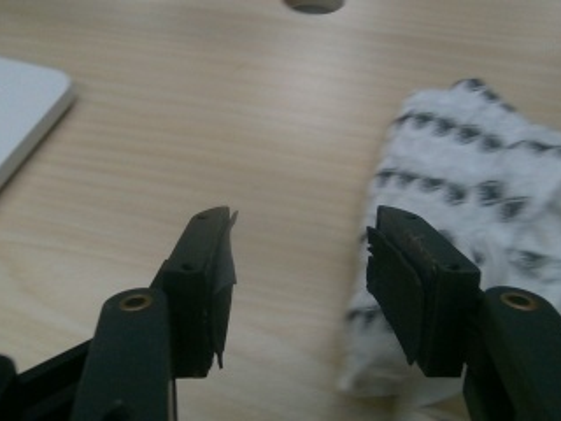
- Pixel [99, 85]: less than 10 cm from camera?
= no
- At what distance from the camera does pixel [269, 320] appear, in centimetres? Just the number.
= 15.3
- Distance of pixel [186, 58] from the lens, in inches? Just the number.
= 9.9
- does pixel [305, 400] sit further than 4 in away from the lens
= yes
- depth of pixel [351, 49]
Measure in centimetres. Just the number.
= 26.1
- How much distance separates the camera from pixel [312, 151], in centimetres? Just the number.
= 20.6
